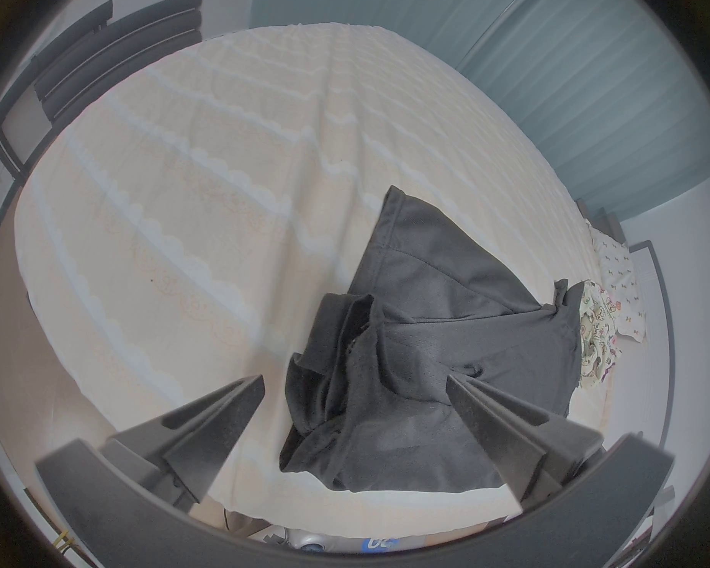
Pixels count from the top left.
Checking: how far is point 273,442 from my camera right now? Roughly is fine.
~11cm
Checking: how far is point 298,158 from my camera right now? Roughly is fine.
~16cm
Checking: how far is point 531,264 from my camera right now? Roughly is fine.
~28cm
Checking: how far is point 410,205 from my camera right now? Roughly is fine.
~19cm
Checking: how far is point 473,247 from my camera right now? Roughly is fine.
~20cm
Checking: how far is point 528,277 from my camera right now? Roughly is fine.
~26cm
